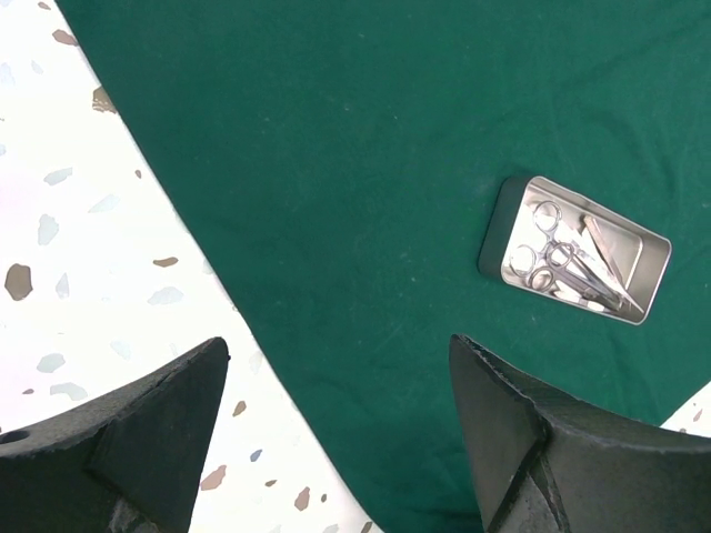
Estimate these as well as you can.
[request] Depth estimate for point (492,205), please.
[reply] approx. 35.5 centimeters
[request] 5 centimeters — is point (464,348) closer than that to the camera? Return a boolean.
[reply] false
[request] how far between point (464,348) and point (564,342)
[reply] approx. 34.1 centimeters
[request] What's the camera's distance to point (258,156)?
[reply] approx. 27.3 centimeters
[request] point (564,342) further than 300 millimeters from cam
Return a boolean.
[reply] true
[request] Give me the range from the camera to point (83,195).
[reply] approx. 23.9 centimeters
